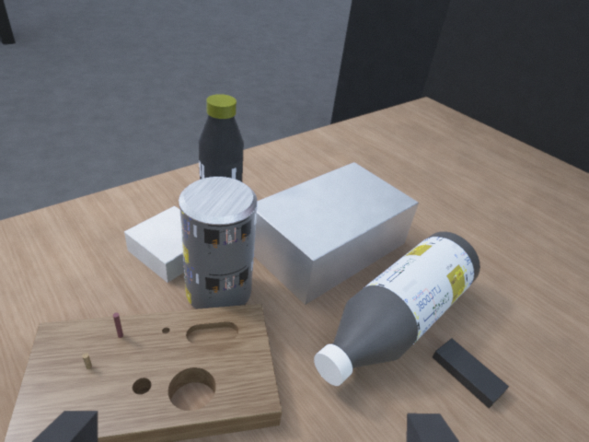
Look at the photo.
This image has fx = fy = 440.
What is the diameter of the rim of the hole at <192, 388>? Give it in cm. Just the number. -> 3.6
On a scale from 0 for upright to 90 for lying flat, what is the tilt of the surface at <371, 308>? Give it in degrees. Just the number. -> 62
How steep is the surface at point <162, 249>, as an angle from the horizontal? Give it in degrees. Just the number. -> 0
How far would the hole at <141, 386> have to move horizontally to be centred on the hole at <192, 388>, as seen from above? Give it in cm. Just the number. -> 3.8
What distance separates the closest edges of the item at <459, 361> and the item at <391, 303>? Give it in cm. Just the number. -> 1.9
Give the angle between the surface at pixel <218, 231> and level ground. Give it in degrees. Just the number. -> 90
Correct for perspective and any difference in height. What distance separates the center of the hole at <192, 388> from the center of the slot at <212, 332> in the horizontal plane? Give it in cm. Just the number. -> 5.4
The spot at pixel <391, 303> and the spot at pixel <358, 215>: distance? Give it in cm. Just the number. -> 12.2
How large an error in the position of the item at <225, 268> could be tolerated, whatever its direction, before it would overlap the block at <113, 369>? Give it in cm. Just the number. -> 0.5
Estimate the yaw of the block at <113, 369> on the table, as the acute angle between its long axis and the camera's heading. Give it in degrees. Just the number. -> 73
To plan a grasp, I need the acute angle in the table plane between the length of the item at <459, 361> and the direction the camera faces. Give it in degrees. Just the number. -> 43
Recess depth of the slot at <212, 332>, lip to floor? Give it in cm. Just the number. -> 0.8
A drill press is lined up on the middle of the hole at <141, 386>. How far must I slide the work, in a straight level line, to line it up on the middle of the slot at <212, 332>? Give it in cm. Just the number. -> 7.1
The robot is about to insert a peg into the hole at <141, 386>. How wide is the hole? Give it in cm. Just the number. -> 1.4
